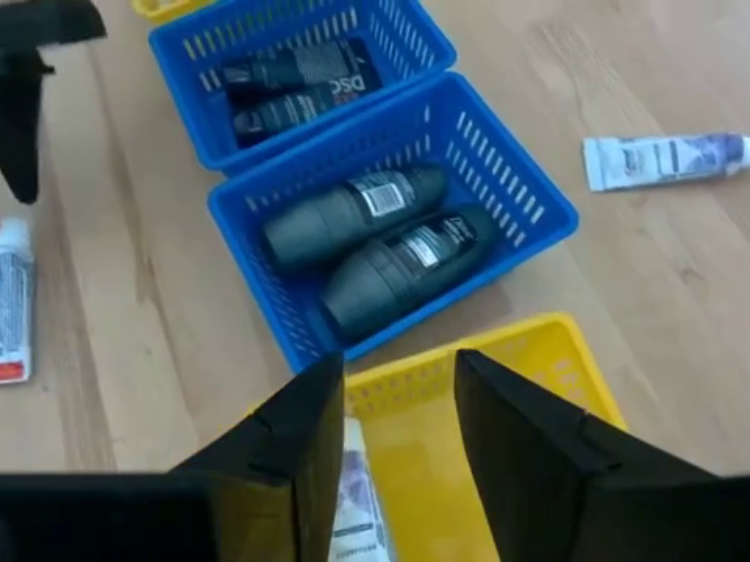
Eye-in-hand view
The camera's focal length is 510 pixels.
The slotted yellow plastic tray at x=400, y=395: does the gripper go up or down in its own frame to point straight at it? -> down
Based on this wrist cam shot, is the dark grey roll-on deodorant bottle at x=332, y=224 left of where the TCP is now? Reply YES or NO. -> YES
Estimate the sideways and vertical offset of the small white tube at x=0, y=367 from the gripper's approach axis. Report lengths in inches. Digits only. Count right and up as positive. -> -8.3, -3.6
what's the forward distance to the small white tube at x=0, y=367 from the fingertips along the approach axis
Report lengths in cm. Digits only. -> 15.8
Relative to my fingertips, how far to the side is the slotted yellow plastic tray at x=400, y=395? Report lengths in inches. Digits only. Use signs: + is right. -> 0.6
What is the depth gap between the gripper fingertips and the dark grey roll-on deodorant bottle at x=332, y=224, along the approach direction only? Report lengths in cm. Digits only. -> 16.6
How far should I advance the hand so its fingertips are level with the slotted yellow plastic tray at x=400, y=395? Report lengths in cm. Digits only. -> 12.0
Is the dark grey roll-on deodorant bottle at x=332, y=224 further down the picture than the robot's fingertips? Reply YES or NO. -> NO
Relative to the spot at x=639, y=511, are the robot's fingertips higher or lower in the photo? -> higher
